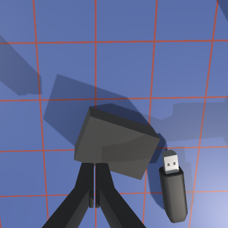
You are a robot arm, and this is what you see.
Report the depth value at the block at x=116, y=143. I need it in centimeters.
15.6 centimeters
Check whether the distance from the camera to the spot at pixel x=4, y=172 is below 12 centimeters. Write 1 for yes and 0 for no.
0
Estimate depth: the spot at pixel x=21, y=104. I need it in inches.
6.3 inches
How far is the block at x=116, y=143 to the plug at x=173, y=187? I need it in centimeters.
4.9 centimeters
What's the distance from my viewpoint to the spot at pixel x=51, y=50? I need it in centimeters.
15.3 centimeters
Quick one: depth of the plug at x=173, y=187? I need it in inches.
6.9 inches
